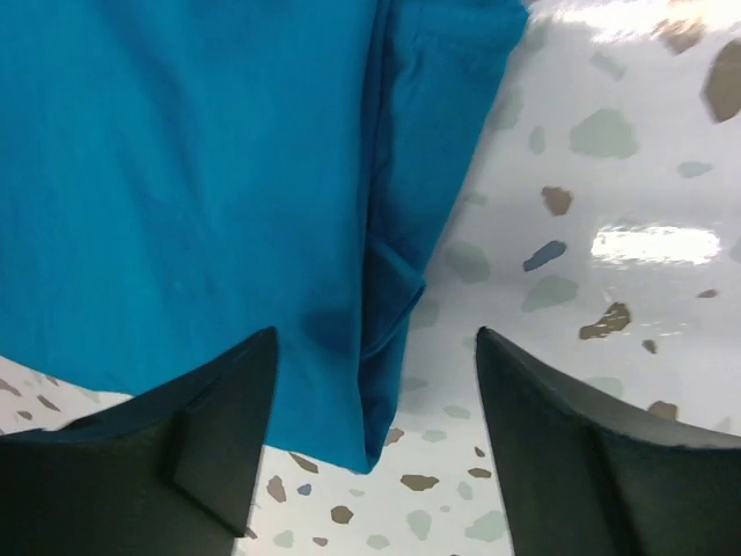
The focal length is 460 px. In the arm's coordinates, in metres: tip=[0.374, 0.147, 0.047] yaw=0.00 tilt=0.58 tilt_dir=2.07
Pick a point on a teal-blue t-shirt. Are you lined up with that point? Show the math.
Teal-blue t-shirt: at (227, 168)
Where the gripper would land: (390, 317)
Gap right in the picture ≈ -0.061 m
Gap up in the picture ≈ 0.051 m
Picture right, in the arm's axes = (cos(yaw), sin(yaw)) = (cos(0.00), sin(0.00)) = (1.000, 0.000)
Picture up, in the arm's axes = (-sin(yaw), cos(yaw)) = (0.000, 1.000)
Move = gap right · picture right + gap up · picture up = -0.061 · (1.000, 0.000) + 0.051 · (0.000, 1.000) = (-0.061, 0.051) m
New position = tip + move = (0.374, 0.147) + (-0.061, 0.051) = (0.313, 0.198) m
Distance to move = √((-0.061)² + 0.051²) = 0.080 m
Lined up (within 0.02 m)? 0.080 ≥ 0.02, so no
